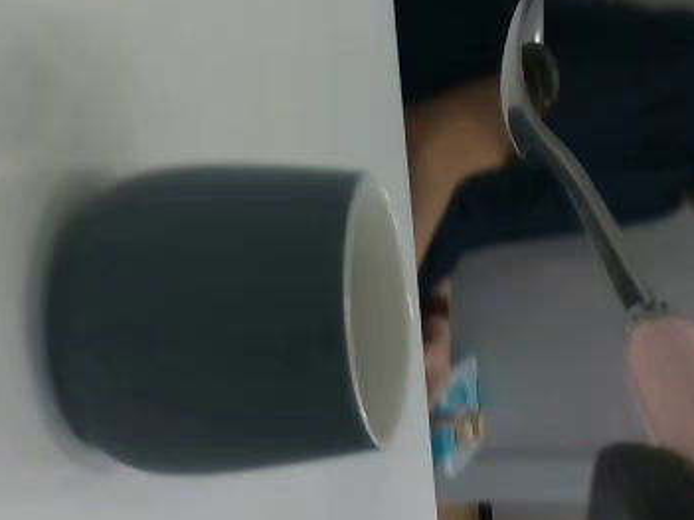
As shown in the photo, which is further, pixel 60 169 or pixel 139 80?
pixel 139 80

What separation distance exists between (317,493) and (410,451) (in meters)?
0.222

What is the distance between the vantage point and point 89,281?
321 mm

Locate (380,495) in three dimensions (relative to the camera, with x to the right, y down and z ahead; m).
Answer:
(0.019, 0.136, 0.704)

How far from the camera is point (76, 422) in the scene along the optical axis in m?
0.334

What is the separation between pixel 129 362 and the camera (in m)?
0.314

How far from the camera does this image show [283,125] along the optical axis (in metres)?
0.569

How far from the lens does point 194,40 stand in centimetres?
46.3

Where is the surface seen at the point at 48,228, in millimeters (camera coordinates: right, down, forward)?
(-85, -9, 339)

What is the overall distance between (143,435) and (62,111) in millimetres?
101

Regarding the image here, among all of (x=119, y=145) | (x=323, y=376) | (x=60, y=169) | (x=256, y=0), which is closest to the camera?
(x=323, y=376)

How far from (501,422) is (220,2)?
1.229 meters

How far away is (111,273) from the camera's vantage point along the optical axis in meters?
0.319

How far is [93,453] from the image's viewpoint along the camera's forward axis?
35.5cm

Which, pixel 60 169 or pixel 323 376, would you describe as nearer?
pixel 323 376

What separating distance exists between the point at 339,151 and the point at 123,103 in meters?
0.281

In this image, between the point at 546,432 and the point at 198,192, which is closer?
the point at 198,192

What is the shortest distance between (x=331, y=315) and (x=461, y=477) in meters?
1.408

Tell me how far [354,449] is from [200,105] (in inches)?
7.35

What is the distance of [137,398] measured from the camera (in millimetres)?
316

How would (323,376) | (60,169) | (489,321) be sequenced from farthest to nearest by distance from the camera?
(489,321)
(60,169)
(323,376)

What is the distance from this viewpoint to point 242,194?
0.330 metres

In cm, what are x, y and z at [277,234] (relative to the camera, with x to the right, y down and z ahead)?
(-1.8, -0.7, 31.7)
